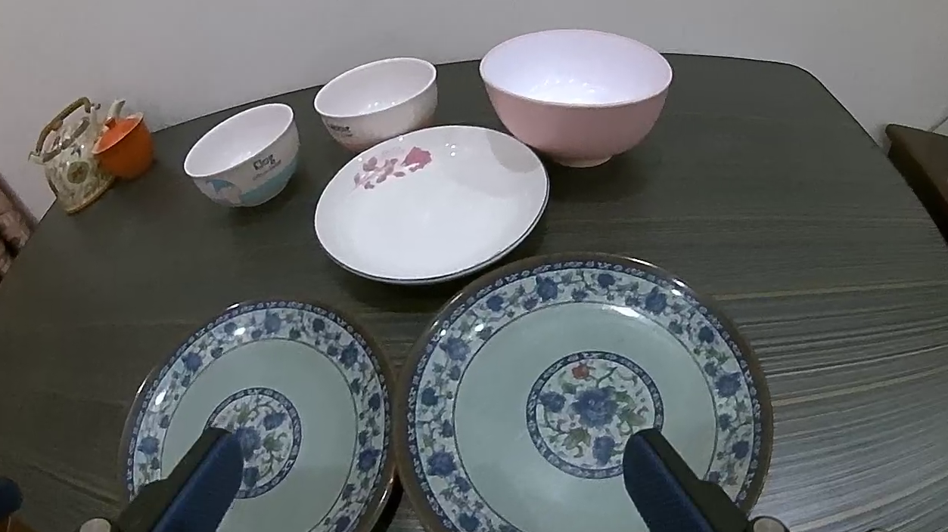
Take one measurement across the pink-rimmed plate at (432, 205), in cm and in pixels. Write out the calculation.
Real span ≈ 16.8 cm
Opposite edges: (318, 238), (546, 173)
Span in the image = sqrt((546 - 318)^2 + (238 - 173)^2) = 237 px
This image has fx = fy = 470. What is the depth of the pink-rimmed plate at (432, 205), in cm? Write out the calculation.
Distance from the camera = focal length * real span / span in the image = 470 * 16.8 / 237 = 33.3 cm
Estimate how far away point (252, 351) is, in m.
0.290
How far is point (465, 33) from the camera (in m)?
0.502
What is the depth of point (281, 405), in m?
0.263
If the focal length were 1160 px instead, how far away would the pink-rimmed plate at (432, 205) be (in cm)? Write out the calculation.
Distance from the camera = focal length * real span / span in the image = 1160 * 16.8 / 237 = 82.2 cm
